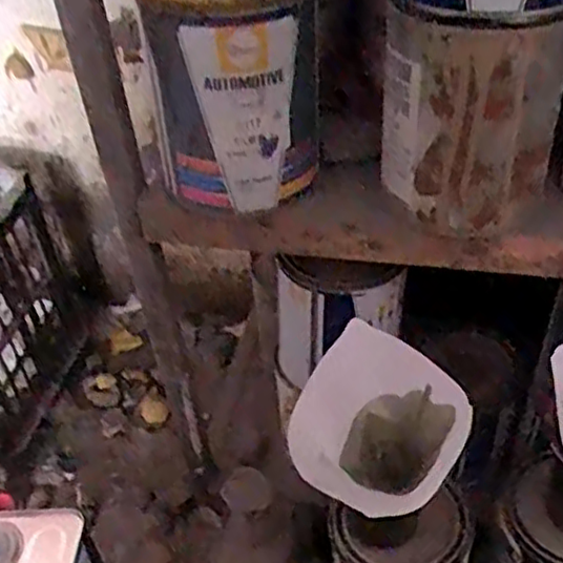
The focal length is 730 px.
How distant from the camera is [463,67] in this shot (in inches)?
15.54

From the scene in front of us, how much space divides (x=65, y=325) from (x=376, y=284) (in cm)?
61.7

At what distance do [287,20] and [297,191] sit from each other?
0.370ft

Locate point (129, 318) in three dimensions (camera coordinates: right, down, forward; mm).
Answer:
(-226, 57, 1096)

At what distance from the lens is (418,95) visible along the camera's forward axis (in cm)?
42.2

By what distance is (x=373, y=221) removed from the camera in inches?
19.55

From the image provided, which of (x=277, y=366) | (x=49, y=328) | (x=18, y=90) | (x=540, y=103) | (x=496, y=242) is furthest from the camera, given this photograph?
(x=49, y=328)

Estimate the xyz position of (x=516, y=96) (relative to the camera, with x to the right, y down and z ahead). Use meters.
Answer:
(0.130, -0.102, 0.400)

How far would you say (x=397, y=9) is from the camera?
0.42m

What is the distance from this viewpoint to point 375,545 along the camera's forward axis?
0.53 m

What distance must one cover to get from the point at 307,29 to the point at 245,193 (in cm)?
10.9

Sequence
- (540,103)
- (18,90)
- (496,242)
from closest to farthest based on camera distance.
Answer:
(540,103) < (496,242) < (18,90)

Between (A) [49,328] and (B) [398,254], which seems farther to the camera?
(A) [49,328]

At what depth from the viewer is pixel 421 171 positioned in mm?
445

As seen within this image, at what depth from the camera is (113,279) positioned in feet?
3.46

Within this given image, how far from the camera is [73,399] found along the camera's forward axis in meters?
0.96

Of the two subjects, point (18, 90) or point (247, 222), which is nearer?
point (247, 222)

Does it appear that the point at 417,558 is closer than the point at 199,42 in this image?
No

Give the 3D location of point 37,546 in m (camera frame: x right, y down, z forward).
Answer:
(-0.184, 0.201, 0.549)

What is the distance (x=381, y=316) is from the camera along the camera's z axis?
0.59 metres

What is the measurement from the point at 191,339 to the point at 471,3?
796mm

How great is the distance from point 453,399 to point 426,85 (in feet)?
0.67

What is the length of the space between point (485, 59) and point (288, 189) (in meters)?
0.16
